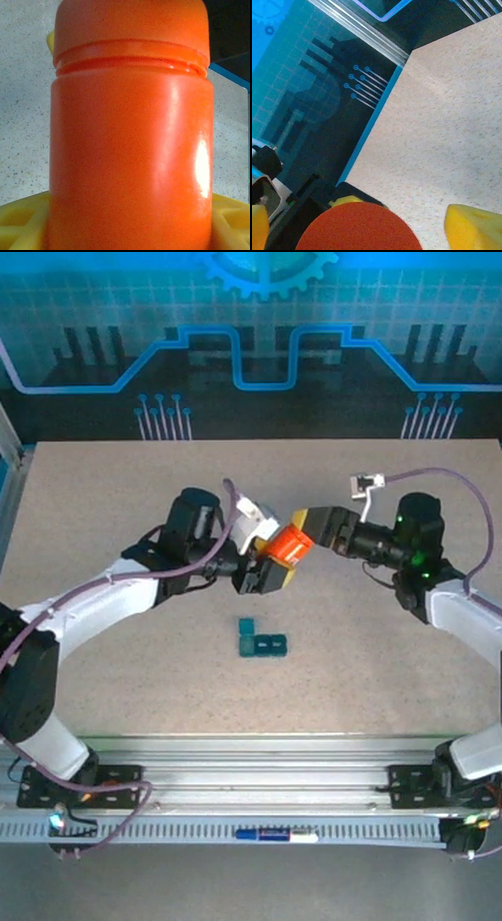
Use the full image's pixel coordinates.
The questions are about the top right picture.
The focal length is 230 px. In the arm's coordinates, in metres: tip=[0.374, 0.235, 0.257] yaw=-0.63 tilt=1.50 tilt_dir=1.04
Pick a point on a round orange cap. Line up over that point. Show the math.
Round orange cap: at (360, 236)
Where the gripper would land: (355, 216)
Error right in the picture: about -0.001 m
Error up in the picture: about -0.008 m
Picture right, in the arm's axes = (cos(yaw), sin(yaw)) = (cos(-0.63), sin(-0.63)) = (0.808, -0.589)
Picture up, in the arm's axes = (-sin(yaw), cos(yaw)) = (0.589, 0.808)
Move = error right * picture right + error up * picture up = -0.001 * (0.808, -0.589) + (-0.008) * (0.589, 0.808) = (-0.006, -0.006) m
New position = tip + move = (0.374, 0.235) + (-0.006, -0.006) = (0.368, 0.229) m
Length of the move = sqrt((-0.006)^2 + (-0.006)^2) = 0.008 m
Lined up already (within 0.02 m)? 0.008 < 0.02, so yes
